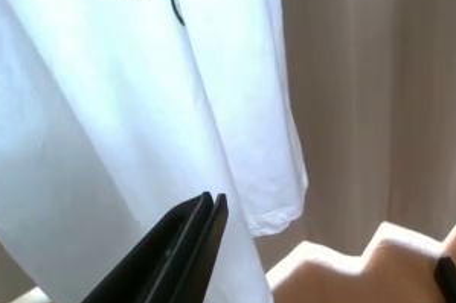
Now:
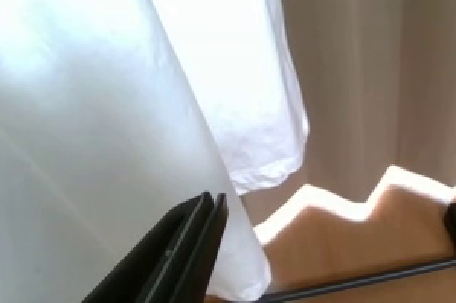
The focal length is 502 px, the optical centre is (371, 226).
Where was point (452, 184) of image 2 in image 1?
[441, 239]
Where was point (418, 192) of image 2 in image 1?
[410, 247]
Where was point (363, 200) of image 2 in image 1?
[358, 254]
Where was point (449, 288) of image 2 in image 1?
out of view
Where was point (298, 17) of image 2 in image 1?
[301, 86]
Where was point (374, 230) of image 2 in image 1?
[368, 283]
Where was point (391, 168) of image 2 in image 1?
[383, 224]
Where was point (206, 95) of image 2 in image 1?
[223, 146]
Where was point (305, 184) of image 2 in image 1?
[304, 241]
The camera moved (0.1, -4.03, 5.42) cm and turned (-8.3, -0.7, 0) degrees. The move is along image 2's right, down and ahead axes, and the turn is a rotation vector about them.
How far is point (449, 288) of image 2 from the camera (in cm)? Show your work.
Match in image 1: out of view, so can't triangulate
Depth by eye: about 90.3 cm
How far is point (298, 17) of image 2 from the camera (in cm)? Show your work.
Match in image 1: (301, 86)
Lens distortion: small
With the camera's turn undone = (301, 86) rotated by (8.3, 0.7, 0) degrees = (304, 4)
Shift in y = 4 - 17 = -13 px
Pixels from centre = 4 - 226 = -222 px
Depth = (focal length * move down - pixels from centre * move ahead) / shift = (502 * (-4.03) - (-222) * 5.42) / (-13) = (-2023.06 - (-1203.24)) / (-13) = -819.82 / (-13) = 63.1 cm
